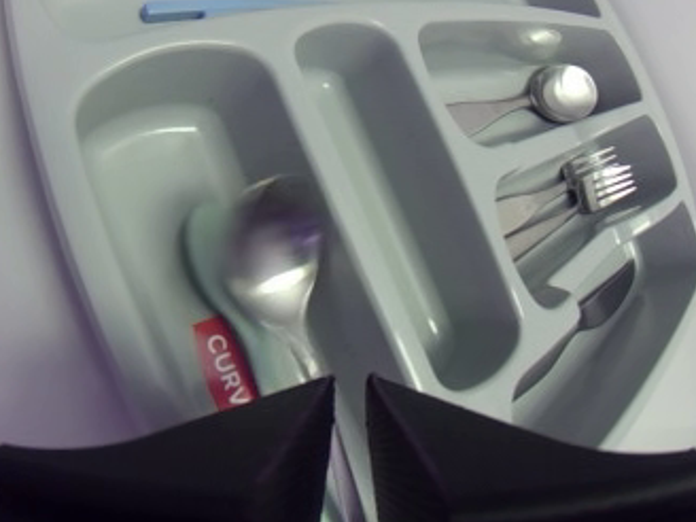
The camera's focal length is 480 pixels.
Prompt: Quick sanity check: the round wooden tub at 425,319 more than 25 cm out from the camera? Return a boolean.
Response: I can't see the round wooden tub here.

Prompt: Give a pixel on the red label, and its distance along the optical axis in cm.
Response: 223,370, 14 cm

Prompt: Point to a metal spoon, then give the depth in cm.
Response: 274,257, 13 cm

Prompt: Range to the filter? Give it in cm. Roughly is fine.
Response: This image doesn't seem to have a filter in it.

